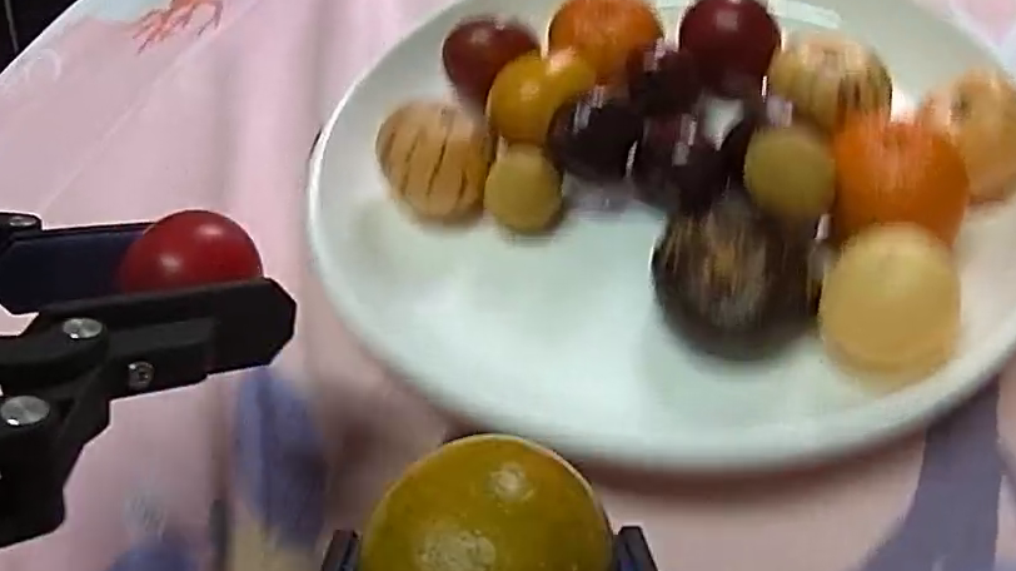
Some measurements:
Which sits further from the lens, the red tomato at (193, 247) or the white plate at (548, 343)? the white plate
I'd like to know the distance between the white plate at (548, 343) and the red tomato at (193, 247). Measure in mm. around 112mm
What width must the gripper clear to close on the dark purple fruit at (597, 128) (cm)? around 2.7cm
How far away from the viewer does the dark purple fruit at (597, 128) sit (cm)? around 23.0cm
